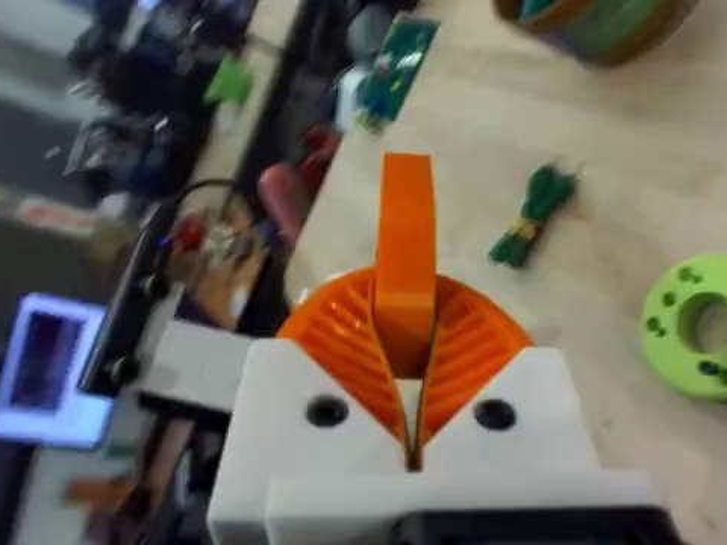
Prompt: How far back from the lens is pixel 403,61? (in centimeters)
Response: 82.3 centimeters

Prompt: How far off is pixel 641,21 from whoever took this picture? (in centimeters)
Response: 41.0 centimeters

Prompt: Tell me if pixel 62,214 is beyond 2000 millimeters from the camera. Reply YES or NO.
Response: YES

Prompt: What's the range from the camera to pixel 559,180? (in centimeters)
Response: 46.2 centimeters

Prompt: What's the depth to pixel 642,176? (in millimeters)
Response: 405 millimeters

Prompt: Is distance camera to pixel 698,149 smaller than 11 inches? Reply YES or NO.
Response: NO

